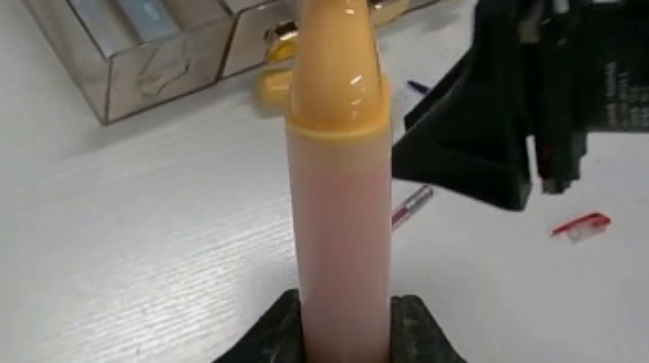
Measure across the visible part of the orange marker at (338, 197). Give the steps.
Physical size ≈ 1.4 cm
Endpoints: (292, 197), (390, 197)
Size in the image = 390 - 292 = 98 px
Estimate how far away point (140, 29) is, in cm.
45.0
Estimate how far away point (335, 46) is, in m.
0.091
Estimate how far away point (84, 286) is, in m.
0.381
